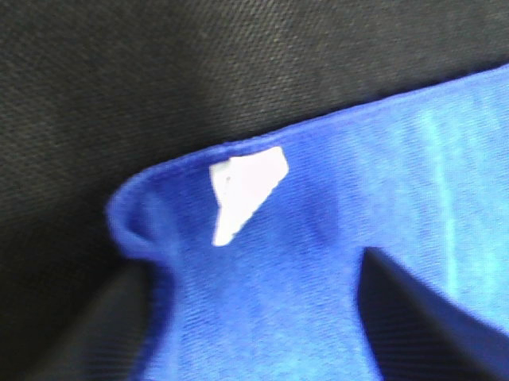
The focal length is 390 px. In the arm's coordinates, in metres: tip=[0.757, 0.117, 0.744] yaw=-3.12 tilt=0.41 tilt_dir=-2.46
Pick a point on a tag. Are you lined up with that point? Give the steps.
Tag: at (244, 180)
Spot straight below the gripper: (242, 265)
Error right in the image ≈ 0.001 m
Error up in the image ≈ 0.028 m
Image right, in the arm's axes = (cos(yaw), sin(yaw)) = (cos(-3.12), sin(-3.12)) = (-1.000, -0.022)
Image up, in the arm's axes = (-sin(yaw), cos(yaw)) = (0.022, -1.000)
Move = error right * image right + error up * image up = 0.001 * (-1.000, -0.022) + 0.028 * (0.022, -1.000) = (0.000, -0.028) m
Target = tip + move = (0.757, 0.117) + (0.000, -0.028) = (0.757, 0.089) m
Distance to move = sqrt(0.000^2 + (-0.028)^2) = 0.028 m
Lined up (within 0.02 m)? 0.028 >= 0.02, so no
